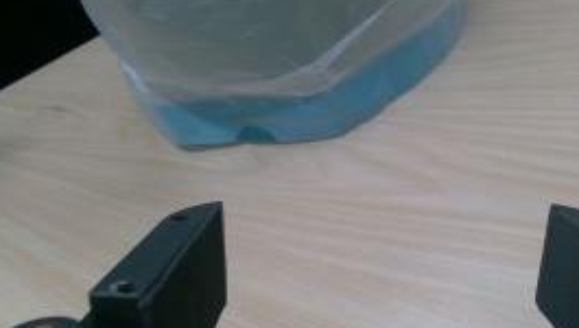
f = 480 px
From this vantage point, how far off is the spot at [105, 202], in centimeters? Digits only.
28.9
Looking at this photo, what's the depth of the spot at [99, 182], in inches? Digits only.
12.3
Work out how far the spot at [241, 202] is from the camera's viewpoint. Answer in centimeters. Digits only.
23.8
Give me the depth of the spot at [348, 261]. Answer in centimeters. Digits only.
17.9
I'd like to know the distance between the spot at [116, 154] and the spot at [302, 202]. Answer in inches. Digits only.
6.8
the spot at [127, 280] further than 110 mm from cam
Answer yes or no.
No.
